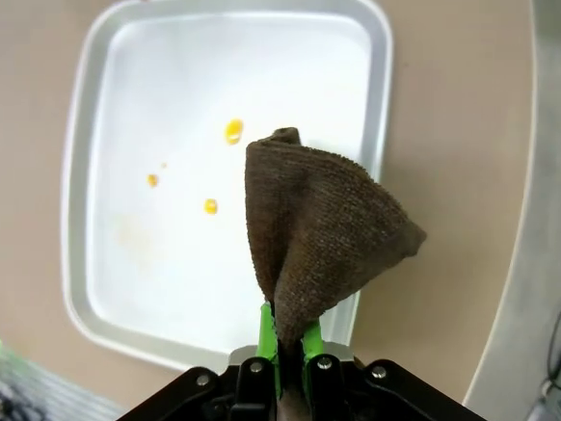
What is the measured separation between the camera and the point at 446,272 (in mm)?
281

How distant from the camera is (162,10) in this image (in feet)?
0.971

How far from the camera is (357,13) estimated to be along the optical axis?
26.4cm

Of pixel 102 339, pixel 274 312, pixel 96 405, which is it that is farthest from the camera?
pixel 96 405

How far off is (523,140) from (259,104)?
23.9cm

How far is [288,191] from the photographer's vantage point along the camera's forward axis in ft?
0.434

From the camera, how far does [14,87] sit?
1.169ft

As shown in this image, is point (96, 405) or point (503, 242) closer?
point (503, 242)

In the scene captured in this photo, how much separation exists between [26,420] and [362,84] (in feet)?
3.284

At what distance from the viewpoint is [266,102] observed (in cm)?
29.7

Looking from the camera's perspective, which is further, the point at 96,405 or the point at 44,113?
the point at 96,405

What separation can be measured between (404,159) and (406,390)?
222mm

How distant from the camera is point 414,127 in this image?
0.904 ft

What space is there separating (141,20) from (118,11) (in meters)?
0.028

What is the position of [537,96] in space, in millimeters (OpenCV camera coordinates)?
(235, -106, 250)

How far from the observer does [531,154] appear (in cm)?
25.7

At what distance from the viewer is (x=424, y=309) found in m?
0.288

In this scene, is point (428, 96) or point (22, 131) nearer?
point (428, 96)

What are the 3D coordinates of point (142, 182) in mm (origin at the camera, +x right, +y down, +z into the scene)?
(-135, -28, 326)

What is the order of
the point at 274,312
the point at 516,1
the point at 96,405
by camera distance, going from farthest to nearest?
the point at 96,405
the point at 516,1
the point at 274,312

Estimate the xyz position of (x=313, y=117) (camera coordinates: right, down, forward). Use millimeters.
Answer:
(28, -79, 291)

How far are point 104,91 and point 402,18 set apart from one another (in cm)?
29.9

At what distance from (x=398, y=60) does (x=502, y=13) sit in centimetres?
12.4
